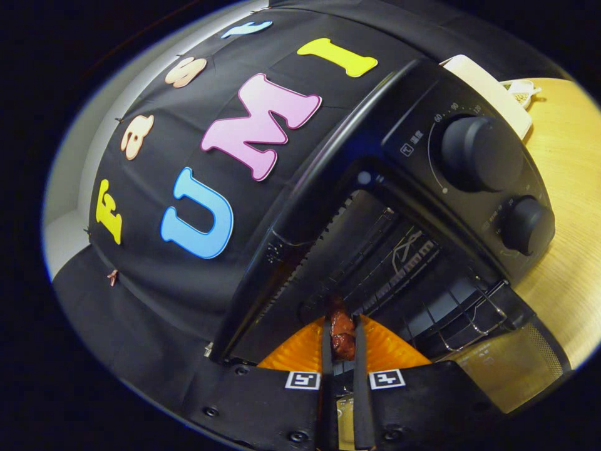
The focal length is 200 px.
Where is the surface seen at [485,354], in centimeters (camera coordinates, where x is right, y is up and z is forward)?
(14.7, -12.7, 8.0)

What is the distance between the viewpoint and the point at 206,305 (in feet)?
2.515

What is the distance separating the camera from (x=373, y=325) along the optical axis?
4.44 inches

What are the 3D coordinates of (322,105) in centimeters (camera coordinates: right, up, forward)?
(4.5, 42.4, 52.8)

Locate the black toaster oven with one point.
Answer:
(372,207)

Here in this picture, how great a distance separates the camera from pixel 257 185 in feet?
2.081

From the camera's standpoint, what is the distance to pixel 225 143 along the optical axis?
60.6 centimetres

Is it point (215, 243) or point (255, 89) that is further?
point (215, 243)

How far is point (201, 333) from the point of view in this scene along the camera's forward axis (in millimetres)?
715

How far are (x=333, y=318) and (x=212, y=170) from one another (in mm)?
673

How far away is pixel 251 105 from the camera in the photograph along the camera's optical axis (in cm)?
55.5

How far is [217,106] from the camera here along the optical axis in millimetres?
567

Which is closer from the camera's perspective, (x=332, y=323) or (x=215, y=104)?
(x=332, y=323)

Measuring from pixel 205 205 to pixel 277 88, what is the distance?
1.690 feet

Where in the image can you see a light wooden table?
(584, 238)

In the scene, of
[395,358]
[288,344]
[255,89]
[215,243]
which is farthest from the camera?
[215,243]

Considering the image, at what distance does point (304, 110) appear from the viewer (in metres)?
0.541

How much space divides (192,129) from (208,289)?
27.90 inches

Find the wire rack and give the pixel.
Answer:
[416, 275]

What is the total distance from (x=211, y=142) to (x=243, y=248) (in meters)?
0.443

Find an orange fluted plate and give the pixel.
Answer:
[300, 356]
